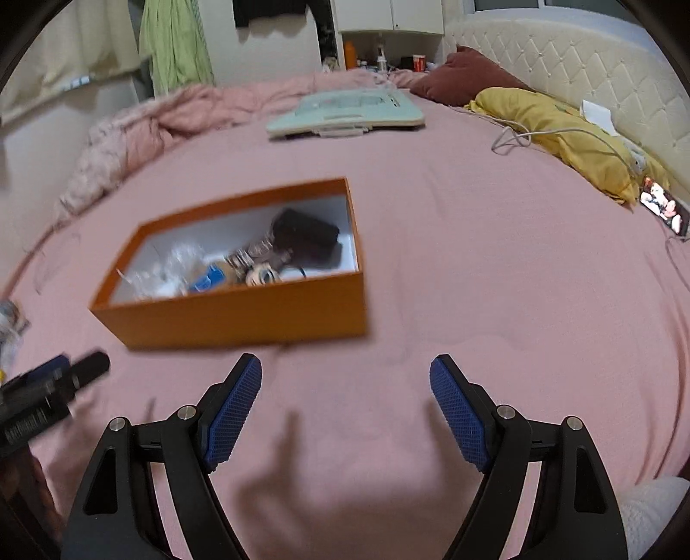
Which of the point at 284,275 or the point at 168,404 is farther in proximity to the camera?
the point at 284,275

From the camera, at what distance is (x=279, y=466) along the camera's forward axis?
0.131 metres

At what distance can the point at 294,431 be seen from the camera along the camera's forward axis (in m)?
0.146

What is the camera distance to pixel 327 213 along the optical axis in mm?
255

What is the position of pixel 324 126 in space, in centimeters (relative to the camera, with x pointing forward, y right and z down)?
(51.7, -4.2, -36.6)

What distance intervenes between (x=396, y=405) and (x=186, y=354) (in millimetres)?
170

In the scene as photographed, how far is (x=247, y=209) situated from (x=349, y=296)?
15.4cm

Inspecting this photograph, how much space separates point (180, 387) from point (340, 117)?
0.617 meters

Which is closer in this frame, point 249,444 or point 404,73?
point 249,444

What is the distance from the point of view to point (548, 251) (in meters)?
0.221

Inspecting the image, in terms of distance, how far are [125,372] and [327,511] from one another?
0.213 m

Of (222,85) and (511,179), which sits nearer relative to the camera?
(511,179)

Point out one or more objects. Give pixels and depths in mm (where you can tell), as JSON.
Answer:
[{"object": "lit phone", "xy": [664, 207]}, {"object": "pale green folding tray", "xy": [345, 112], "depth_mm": 568}, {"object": "maroon pillow", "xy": [466, 78], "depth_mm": 630}, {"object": "dark pouch", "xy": [306, 235], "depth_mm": 227}, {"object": "yellow pillow", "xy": [557, 138]}, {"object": "open orange box", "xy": [242, 319], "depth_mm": 174}]

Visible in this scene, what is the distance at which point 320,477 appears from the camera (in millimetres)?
125

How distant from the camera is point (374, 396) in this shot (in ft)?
0.517

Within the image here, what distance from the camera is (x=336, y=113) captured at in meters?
0.569

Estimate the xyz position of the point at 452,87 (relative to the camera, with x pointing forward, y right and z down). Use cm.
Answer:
(67.4, 38.2, -70.7)

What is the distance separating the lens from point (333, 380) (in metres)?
0.169
